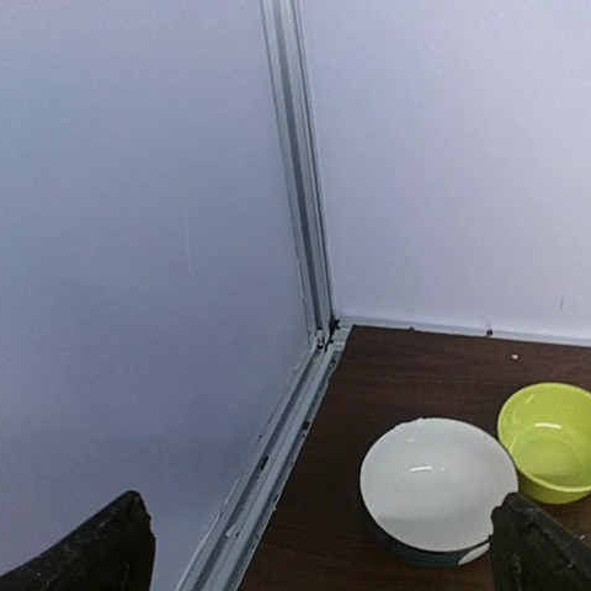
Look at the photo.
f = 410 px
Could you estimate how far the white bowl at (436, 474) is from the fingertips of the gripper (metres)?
Roughly 0.245 metres
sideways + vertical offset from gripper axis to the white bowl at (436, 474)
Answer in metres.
0.093 metres to the right, 0.160 metres down
